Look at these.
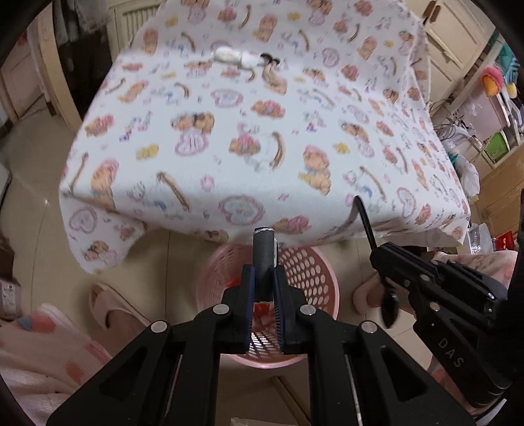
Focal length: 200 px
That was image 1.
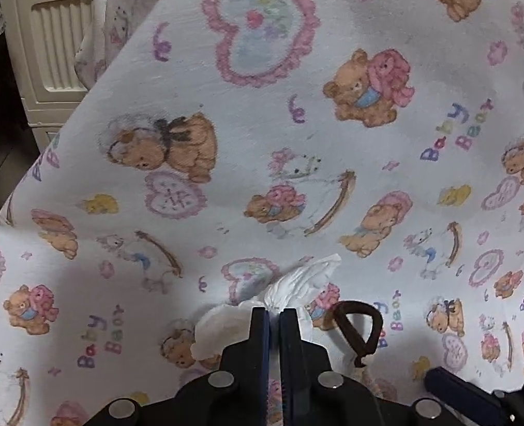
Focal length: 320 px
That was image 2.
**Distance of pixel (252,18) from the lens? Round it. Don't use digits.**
seven centimetres

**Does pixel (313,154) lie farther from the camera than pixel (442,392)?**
no

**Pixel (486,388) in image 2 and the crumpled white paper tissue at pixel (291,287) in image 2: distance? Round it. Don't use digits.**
seventeen centimetres

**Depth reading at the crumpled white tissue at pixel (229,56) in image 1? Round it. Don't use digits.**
twenty centimetres

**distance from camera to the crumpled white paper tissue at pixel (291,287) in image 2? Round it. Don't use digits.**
fifteen centimetres

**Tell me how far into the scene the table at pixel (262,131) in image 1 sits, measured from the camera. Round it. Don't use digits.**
sixteen centimetres

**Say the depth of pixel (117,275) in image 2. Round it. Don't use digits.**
sixteen centimetres

